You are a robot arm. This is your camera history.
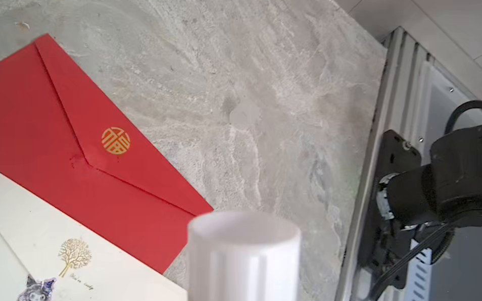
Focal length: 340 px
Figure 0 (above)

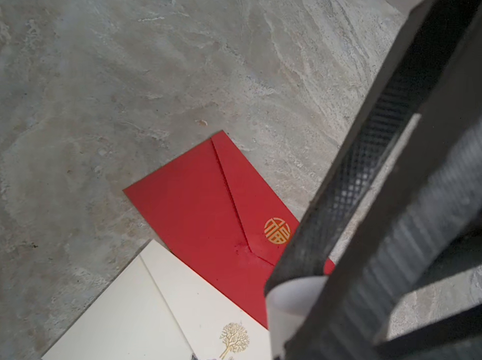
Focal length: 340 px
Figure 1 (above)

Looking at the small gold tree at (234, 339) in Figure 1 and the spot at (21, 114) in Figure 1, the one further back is the spot at (21, 114) in Figure 1.
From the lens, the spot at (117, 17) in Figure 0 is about 36 centimeters away.
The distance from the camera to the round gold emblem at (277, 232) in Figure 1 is 32 centimeters.
